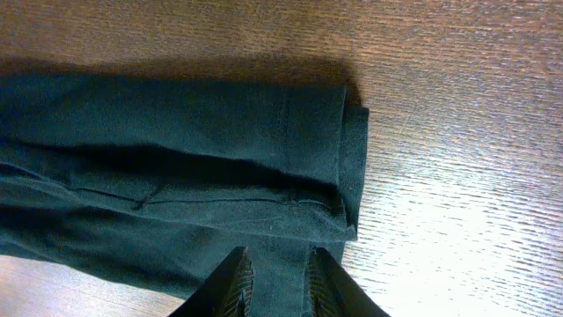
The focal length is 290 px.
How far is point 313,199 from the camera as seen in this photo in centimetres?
13.1

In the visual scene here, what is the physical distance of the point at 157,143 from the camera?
0.14m

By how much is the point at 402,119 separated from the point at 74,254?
219 mm

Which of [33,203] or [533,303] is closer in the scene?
[533,303]

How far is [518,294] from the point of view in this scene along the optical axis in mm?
138

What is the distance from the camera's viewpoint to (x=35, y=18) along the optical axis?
0.14 meters

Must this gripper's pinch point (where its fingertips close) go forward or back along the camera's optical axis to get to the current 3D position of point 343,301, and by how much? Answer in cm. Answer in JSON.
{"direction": "back", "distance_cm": 3.6}

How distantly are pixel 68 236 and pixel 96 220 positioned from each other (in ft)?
0.10

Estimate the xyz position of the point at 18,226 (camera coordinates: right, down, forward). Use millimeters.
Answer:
(-184, 49, 199)

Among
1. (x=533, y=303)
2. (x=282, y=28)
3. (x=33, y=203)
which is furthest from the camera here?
(x=33, y=203)

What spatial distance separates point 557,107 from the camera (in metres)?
0.10

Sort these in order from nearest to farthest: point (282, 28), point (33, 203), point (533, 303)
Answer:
1. point (282, 28)
2. point (533, 303)
3. point (33, 203)

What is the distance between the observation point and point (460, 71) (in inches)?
4.24

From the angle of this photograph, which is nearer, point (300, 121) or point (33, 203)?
point (300, 121)

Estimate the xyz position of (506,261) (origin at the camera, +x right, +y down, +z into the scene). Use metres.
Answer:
(0.107, 0.049, 0.133)

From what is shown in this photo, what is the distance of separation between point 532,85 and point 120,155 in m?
0.19

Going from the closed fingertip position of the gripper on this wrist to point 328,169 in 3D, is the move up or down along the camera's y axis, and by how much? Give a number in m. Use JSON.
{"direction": "up", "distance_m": 0.030}

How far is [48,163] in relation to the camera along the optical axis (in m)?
0.16

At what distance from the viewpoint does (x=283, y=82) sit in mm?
126

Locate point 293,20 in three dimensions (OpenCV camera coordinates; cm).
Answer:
(0.6, -5.5, 11.5)

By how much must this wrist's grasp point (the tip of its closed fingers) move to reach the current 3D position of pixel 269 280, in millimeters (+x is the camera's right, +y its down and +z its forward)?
(-5, 37, 71)

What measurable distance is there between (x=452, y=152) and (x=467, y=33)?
0.154 ft

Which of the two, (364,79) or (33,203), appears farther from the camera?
(33,203)

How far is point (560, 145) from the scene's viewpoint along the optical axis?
4.30 inches

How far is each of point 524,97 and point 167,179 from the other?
159 mm

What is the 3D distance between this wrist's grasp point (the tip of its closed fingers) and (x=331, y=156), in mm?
50

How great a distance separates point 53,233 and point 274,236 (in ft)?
0.52
